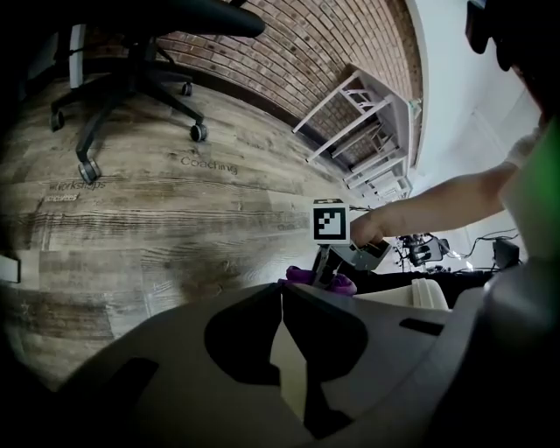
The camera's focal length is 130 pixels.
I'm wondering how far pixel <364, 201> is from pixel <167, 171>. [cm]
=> 210.8 cm
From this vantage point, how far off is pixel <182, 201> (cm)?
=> 31.8 cm
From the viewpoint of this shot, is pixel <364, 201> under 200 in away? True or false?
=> true
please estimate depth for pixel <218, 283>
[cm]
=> 30.1 cm
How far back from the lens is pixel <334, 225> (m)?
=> 0.200 m
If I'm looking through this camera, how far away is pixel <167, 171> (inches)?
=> 12.3 in
